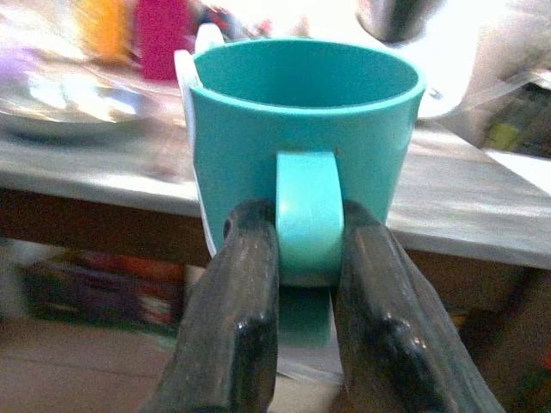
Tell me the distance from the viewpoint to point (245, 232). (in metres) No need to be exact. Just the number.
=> 0.07
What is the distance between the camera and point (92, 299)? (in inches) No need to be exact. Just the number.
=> 36
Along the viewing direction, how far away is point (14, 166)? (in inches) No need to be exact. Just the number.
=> 11
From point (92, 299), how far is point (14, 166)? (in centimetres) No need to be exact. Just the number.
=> 75
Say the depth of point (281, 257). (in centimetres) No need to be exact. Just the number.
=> 7
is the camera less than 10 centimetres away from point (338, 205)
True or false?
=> true
